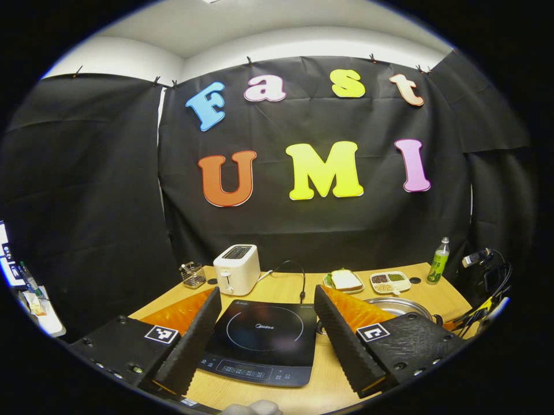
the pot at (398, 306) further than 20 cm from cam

yes

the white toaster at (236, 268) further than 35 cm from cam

yes

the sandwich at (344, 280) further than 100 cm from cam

no

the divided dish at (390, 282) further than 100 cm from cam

no

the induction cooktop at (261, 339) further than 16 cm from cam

yes

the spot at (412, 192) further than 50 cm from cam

yes

